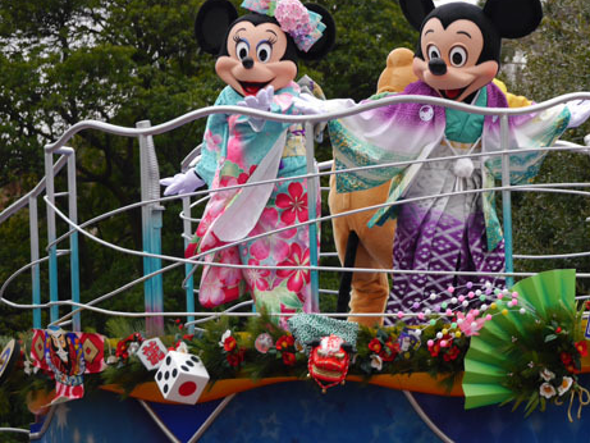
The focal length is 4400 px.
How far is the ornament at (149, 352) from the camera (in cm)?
2050.0
